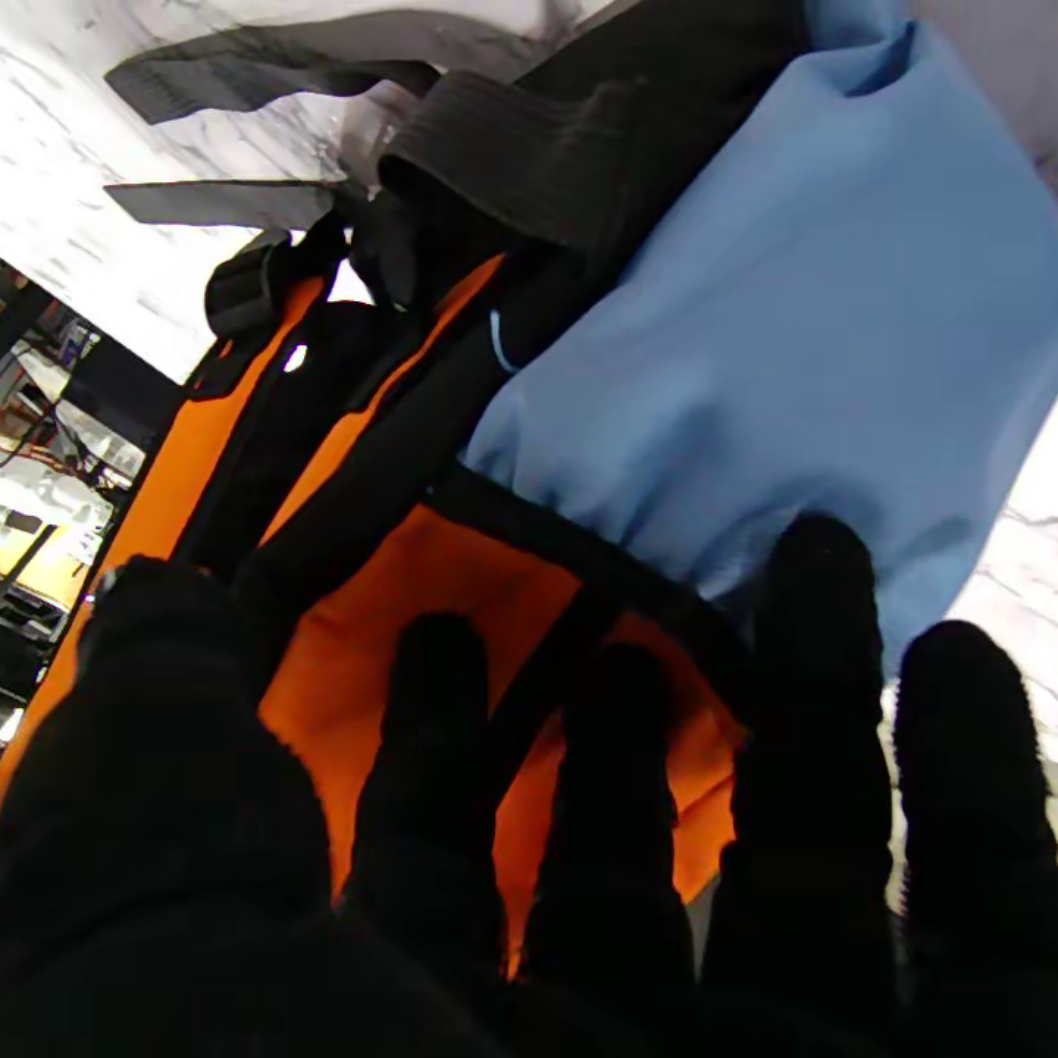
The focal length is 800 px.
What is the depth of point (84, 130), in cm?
41.2
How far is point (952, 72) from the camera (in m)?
0.13
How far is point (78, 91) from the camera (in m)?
0.38
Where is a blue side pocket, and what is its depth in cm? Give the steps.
Location: (804, 326)
Edge pixels: (665, 575), (1010, 132)
Apparent span = √((1010 − 665)² + (575 − 132)²) = 561 px
Physical span ≈ 9.1 cm
Distance = focal length × physical span / apparent span = 800 × 9.1 / 561 = 13.0 cm
